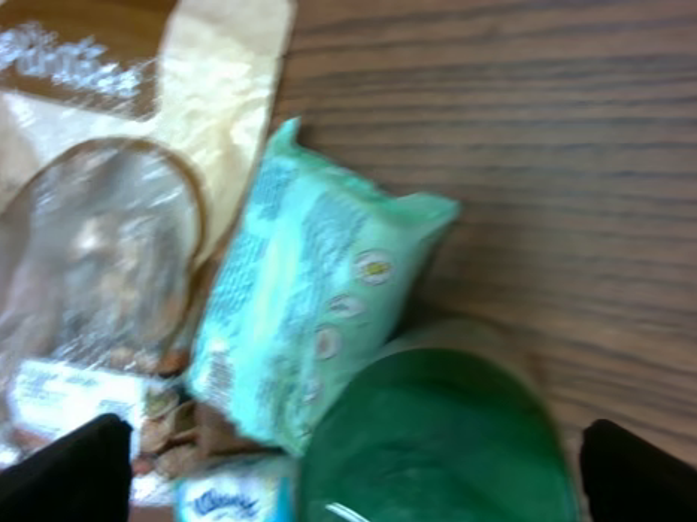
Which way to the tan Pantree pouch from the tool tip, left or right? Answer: Left
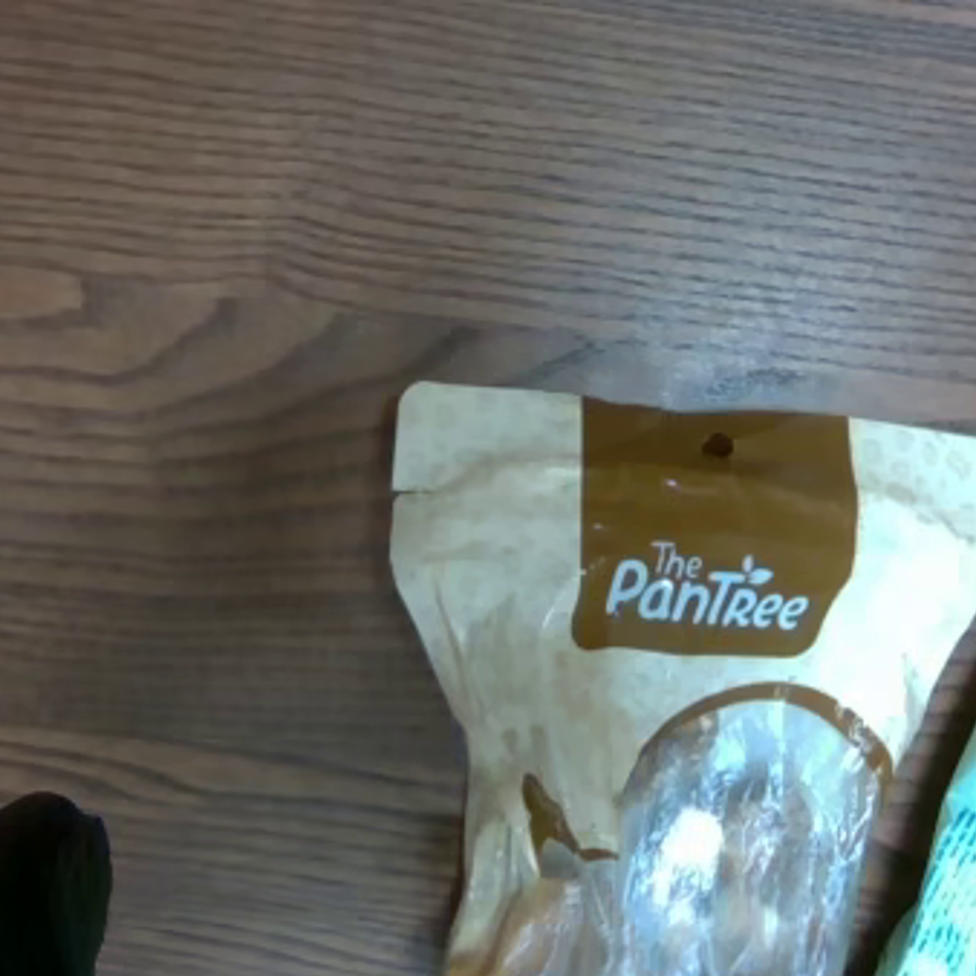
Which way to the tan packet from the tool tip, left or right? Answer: Right
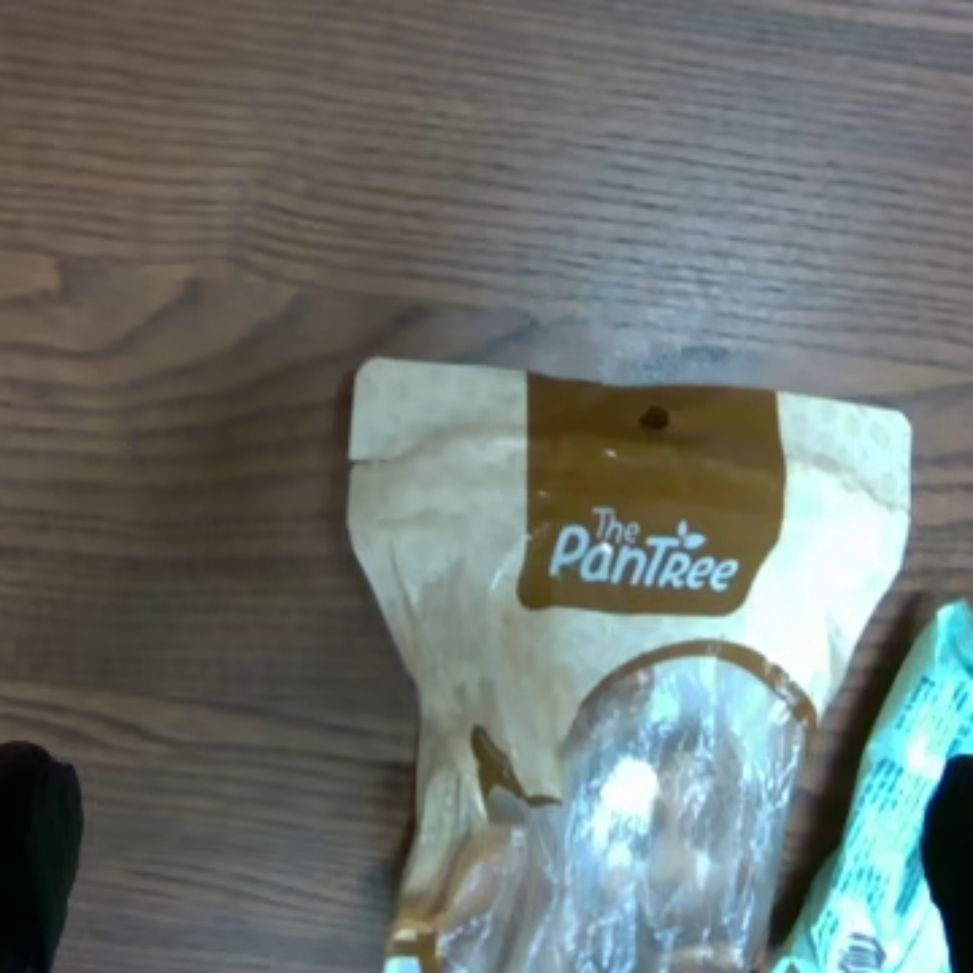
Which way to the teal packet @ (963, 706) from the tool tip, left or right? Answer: Right
